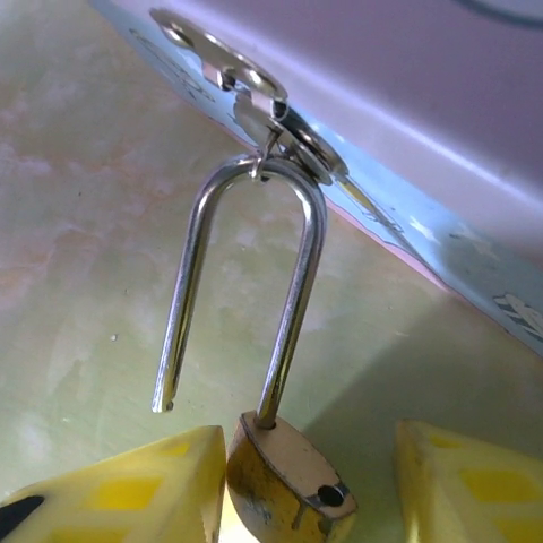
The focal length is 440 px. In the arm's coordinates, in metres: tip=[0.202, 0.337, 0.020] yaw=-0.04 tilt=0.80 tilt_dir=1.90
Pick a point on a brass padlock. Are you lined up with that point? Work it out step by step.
Brass padlock: at (282, 489)
Where the gripper would land if lowered straight down: (310, 444)
Offset right in the image ≈ 0.000 m
Offset up in the image ≈ -0.006 m
Image right, in the arm's axes = (cos(yaw), sin(yaw)) = (cos(-0.04), sin(-0.04)) = (0.999, -0.040)
Image up, in the arm's axes = (-sin(yaw), cos(yaw)) = (0.040, 0.999)
Move = offset right · image right + offset up · image up = 0.000 · (0.999, -0.040) + (-0.006) · (0.040, 0.999) = (0.000, -0.006) m
Target = tip + move = (0.202, 0.337) + (0.000, -0.006) = (0.202, 0.331) m
Distance to move = √(0.000² + (-0.006)²) = 0.006 m
Lined up (within 0.02 m)? 0.006 < 0.02, so yes
